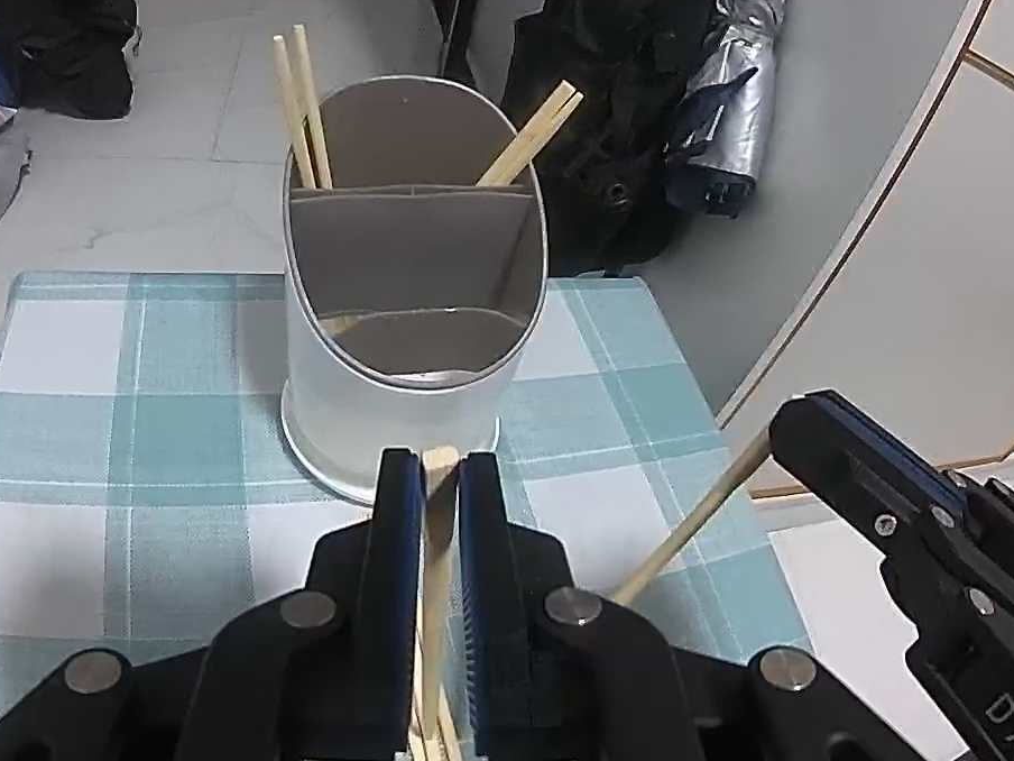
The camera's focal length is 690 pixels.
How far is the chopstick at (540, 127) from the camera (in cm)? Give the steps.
Physical size ≈ 5.7 cm
Edges: (491, 187), (574, 88)
Apparent size = √((574 - 491)² + (187 - 88)²) = 129 px
Depth = focal length × physical size / apparent size = 690 × 5.7 / 129 = 30.5 cm
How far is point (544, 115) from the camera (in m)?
0.285
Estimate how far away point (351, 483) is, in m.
0.329
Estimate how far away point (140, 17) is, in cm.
164.7
